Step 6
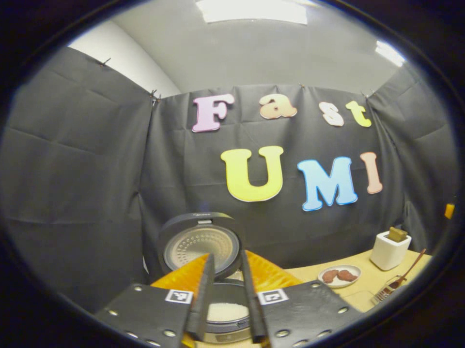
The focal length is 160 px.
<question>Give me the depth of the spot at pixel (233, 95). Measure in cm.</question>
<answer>102.7</answer>
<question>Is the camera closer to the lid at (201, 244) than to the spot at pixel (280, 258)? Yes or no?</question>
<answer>yes</answer>
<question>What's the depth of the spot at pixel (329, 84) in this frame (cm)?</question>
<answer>198.7</answer>
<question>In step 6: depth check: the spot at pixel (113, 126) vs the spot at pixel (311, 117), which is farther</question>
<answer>spot at pixel (311, 117)</answer>
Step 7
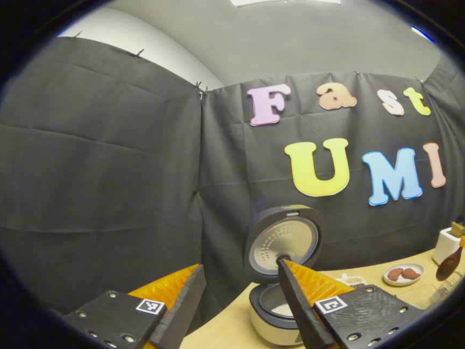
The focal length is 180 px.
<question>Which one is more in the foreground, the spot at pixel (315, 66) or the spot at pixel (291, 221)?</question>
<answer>spot at pixel (291, 221)</answer>
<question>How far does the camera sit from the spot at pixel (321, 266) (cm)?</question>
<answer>68.4</answer>
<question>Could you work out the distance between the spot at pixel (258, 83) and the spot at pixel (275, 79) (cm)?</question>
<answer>13.7</answer>
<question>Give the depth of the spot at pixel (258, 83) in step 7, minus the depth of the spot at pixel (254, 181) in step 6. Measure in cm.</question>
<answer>28.9</answer>
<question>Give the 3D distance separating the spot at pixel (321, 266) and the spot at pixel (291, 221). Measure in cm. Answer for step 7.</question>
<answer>59.5</answer>
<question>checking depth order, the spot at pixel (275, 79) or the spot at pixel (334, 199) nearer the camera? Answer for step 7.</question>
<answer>spot at pixel (334, 199)</answer>
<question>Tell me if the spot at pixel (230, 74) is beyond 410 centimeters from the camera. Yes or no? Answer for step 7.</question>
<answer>no</answer>
